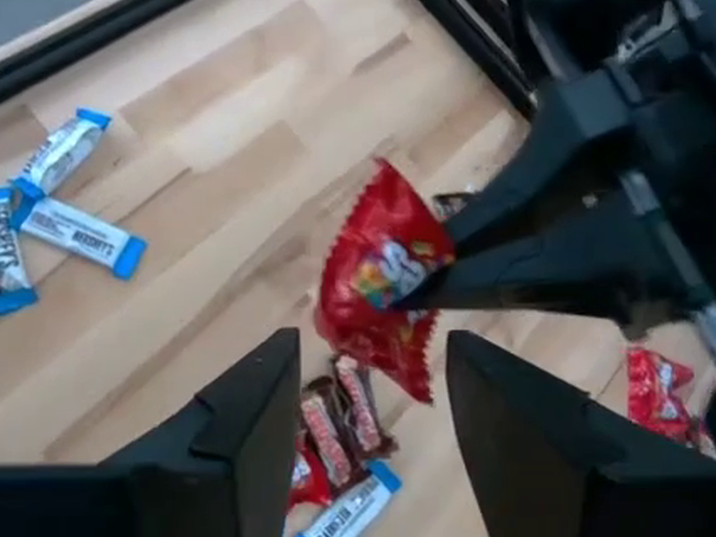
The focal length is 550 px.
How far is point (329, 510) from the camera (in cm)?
41.2
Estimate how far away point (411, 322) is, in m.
0.181
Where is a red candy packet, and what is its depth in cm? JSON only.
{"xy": [395, 246], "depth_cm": 15.8}
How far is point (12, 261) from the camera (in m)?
0.388
